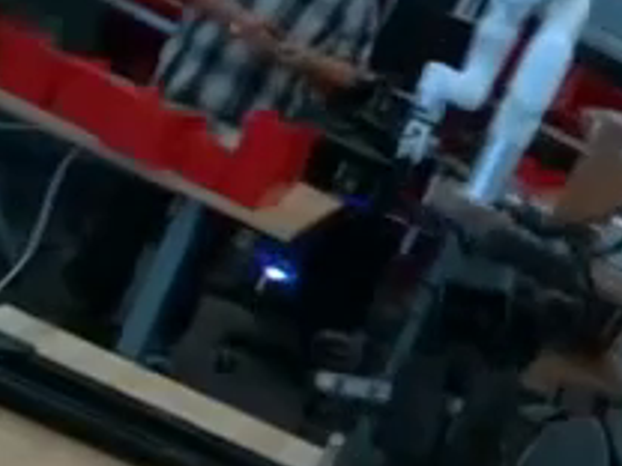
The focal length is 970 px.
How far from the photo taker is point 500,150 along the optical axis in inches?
92.69

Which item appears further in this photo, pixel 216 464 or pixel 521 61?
pixel 521 61

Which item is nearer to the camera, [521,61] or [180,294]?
[521,61]

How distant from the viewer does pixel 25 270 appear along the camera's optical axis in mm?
3134

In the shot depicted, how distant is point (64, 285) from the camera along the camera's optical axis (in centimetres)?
310.9

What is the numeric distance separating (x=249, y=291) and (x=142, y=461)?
288.2 cm

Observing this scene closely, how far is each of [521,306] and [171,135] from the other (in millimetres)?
1799

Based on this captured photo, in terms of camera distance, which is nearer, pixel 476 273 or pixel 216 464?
pixel 476 273

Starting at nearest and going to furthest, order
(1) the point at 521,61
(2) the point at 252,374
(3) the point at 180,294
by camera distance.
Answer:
(1) the point at 521,61
(3) the point at 180,294
(2) the point at 252,374

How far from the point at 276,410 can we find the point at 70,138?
4.161 ft

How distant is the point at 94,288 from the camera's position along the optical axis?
303.3 cm

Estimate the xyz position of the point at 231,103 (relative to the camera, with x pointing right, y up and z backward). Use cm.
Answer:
(-19.4, 34.3, -271.9)

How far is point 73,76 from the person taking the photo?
7.839 feet

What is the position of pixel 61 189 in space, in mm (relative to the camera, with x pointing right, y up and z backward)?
(-637, 108, -2776)

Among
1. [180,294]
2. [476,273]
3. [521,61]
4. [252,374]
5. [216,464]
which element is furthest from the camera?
[252,374]

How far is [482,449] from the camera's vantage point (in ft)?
1.825

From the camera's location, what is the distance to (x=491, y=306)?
22.86 inches

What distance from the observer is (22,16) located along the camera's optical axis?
2.744 meters

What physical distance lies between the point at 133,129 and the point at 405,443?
6.065 feet

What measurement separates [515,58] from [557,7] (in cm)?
15.6

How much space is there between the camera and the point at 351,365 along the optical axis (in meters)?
0.602

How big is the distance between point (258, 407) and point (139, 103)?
125.9cm

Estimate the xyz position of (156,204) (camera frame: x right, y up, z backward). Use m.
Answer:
(-0.425, 0.077, -2.975)
